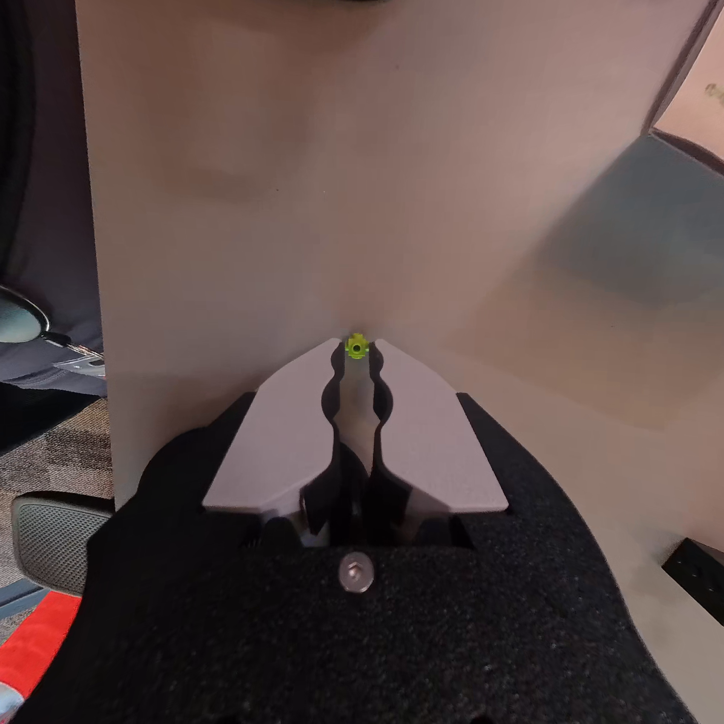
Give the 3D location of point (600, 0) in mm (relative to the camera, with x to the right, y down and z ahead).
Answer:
(91, -138, 116)

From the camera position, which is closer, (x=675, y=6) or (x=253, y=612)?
(x=253, y=612)

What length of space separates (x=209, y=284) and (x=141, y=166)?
0.05 m

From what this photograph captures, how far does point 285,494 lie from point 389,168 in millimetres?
133

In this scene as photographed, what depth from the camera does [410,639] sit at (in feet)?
0.14

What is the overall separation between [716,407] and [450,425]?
0.568 feet

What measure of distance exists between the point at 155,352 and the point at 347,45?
6.22 inches

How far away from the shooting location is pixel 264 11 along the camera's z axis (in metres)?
0.12

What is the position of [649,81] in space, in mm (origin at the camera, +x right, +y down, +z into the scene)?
(115, -113, 122)

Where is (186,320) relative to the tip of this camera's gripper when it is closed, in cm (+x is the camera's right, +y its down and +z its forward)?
(-8.4, -1.2, 0.3)

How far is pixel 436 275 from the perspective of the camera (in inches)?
5.59

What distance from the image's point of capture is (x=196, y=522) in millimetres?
60

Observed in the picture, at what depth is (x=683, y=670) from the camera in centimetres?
20.0

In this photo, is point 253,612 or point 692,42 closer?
point 253,612

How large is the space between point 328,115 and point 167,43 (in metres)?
0.07

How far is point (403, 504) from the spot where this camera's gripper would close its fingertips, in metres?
0.09

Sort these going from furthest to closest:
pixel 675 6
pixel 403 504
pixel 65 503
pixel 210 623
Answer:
pixel 65 503
pixel 675 6
pixel 403 504
pixel 210 623

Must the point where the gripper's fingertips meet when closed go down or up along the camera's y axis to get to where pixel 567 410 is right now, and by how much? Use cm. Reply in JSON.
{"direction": "down", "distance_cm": 3.3}

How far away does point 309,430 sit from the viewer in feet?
0.27

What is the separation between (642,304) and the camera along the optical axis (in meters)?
0.14

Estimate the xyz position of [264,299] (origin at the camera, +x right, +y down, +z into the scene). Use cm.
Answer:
(-4.6, -3.0, 14.5)

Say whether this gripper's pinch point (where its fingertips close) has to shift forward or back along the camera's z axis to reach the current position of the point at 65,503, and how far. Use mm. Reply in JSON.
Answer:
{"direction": "forward", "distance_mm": 114}

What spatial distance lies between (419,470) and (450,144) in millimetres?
132

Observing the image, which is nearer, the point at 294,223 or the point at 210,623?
the point at 210,623

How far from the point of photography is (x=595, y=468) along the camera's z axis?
0.17m

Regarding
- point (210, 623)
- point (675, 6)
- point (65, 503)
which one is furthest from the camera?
point (65, 503)

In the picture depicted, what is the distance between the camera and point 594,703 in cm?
3.8
